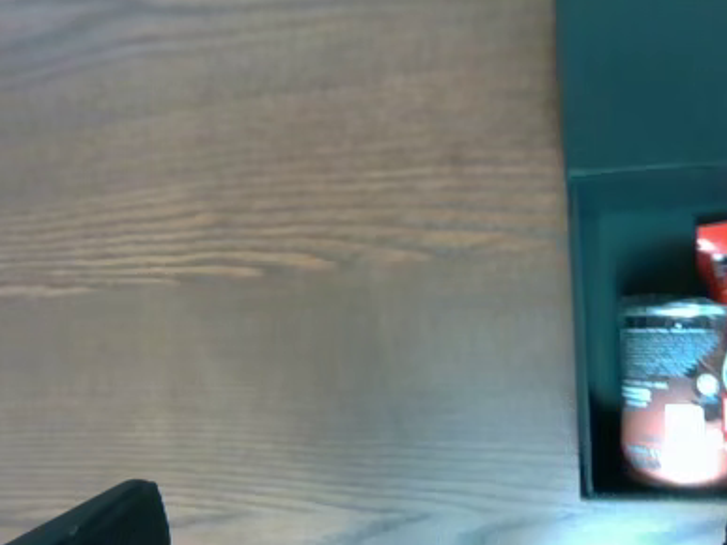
the surface at (46, 544)/the surface at (301, 42) farther from lens - The surface at (301, 42)
the surface at (185, 301) distance to camera - 20.0 in
Distance (the surface at (519, 134), the surface at (697, 311)) - 7.3 in
the surface at (46, 544) → the surface at (185, 301) length - 17.5 in
the surface at (607, 136)/the surface at (64, 346) closer to camera - The surface at (607, 136)
